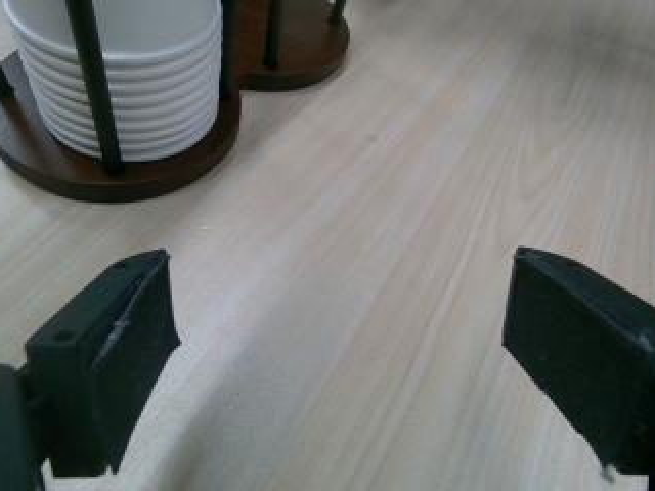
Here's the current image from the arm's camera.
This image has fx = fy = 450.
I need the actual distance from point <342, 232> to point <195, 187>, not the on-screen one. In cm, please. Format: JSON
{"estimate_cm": 6.5}
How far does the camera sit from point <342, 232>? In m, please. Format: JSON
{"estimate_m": 0.188}
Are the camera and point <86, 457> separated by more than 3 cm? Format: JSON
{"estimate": true}
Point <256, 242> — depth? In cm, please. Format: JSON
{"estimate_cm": 17.5}
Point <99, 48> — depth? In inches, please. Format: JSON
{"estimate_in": 4.8}
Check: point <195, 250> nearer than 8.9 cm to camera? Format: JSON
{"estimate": false}
